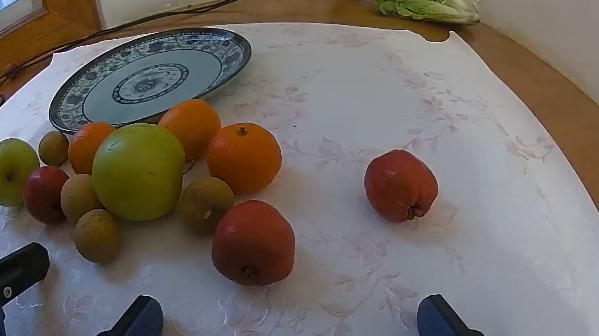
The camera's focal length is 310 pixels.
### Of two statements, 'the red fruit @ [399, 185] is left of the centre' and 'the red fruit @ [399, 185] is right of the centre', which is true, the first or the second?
The second

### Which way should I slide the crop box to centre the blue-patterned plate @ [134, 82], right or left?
Left

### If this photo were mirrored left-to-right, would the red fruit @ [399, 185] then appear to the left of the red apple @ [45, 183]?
Yes

